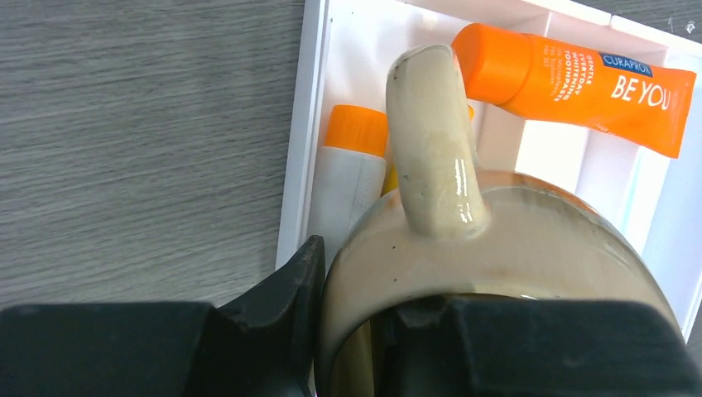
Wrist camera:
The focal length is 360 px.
### What's the range from the camera to the orange cap at x=357, y=130? A rough figure will do. Write numbers in words.
Fifteen centimetres

### Which is farther from the spot the photo was taken from, the beige mug at x=497, y=248 or the orange toothpaste tube at x=579, y=78?
The orange toothpaste tube

### Along the viewing direction, how far away is the spot at x=289, y=101? A rough figure will do. Write numbers in words.
Seventeen centimetres

### Distance of the spot at x=432, y=291 from the lens? A rough figure will do. Write numbers in words.
Eight centimetres

### which of the spot at x=173, y=214 and the spot at x=658, y=59 does the camera see from farther away
The spot at x=658, y=59

### In this picture, how far from the camera is the spot at x=370, y=299? A rough figure will do. Write numbers in words.
Nine centimetres

### What distance separates the spot at x=681, y=18 from the camera? A rough figure will do. Write numbers in words.
Twenty-two centimetres

### how far away is the spot at x=607, y=257 from the camera in this shot
A rough figure will do. Write numbers in words.
Nine centimetres

